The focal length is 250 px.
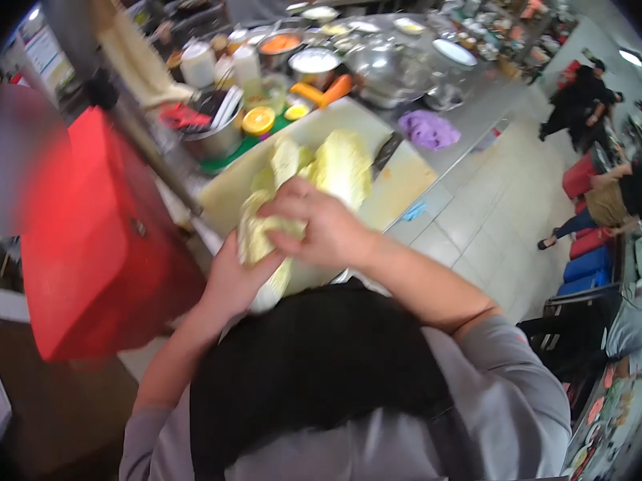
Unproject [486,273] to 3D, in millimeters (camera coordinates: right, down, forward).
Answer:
(1094, 216, 1358)

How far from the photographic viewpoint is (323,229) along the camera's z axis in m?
0.268

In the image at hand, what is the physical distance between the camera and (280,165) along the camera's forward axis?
447 mm

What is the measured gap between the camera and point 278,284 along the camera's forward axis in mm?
340

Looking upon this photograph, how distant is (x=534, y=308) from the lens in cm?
130.8

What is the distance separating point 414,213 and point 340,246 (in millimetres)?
942

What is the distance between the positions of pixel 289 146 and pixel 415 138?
36.9cm

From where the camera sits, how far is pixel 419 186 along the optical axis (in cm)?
61.4

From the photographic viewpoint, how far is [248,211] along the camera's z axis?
12.53 inches

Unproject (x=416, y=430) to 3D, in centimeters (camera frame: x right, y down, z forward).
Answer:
(7.0, 13.9, 13.1)

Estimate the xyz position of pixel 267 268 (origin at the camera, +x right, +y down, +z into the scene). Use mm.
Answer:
(-68, 36, 309)

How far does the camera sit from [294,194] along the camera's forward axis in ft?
0.951

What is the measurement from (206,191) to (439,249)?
132.4cm

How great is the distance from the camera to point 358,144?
0.467 metres

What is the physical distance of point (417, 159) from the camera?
611mm
